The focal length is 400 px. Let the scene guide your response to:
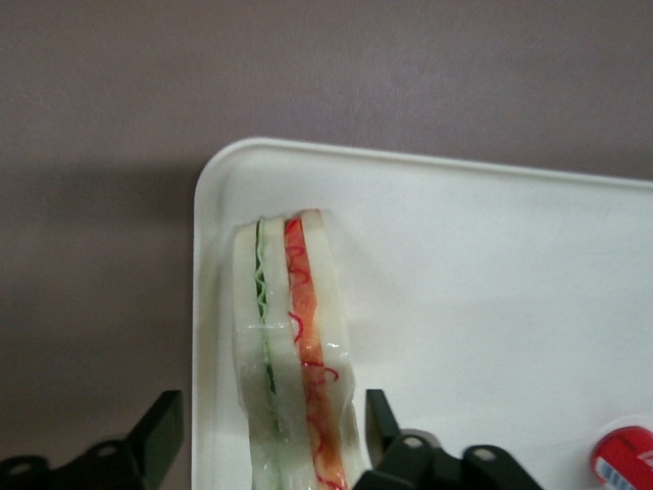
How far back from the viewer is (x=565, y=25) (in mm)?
202

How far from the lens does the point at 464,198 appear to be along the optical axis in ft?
0.717

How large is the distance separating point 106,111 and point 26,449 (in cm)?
20.5

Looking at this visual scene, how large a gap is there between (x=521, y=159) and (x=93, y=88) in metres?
0.224

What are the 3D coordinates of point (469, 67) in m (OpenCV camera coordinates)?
(0.072, -0.094, 0.202)

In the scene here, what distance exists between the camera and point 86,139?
0.642 ft

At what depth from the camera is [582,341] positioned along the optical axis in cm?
25.1

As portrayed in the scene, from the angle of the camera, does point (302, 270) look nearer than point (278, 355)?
No

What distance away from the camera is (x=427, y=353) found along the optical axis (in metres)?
0.241

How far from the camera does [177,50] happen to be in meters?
0.189

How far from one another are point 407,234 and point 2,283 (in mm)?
220

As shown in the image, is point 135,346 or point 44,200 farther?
point 135,346

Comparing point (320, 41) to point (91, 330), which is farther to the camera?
point (91, 330)

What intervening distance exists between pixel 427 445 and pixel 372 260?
0.404 ft

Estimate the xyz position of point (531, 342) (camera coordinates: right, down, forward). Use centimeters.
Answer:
(12.7, 5.8, 24.7)

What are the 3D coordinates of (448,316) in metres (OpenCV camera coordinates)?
(0.071, 0.040, 0.236)

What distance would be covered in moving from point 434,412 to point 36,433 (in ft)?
0.794

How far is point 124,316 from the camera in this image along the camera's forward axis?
22.1 cm

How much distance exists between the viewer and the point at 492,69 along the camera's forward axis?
203 millimetres

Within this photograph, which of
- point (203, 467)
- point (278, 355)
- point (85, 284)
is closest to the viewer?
point (278, 355)

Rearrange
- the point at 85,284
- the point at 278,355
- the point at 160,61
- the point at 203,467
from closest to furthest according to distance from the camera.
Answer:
the point at 278,355 < the point at 160,61 < the point at 85,284 < the point at 203,467

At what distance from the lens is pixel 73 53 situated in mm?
186

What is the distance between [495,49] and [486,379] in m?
0.191
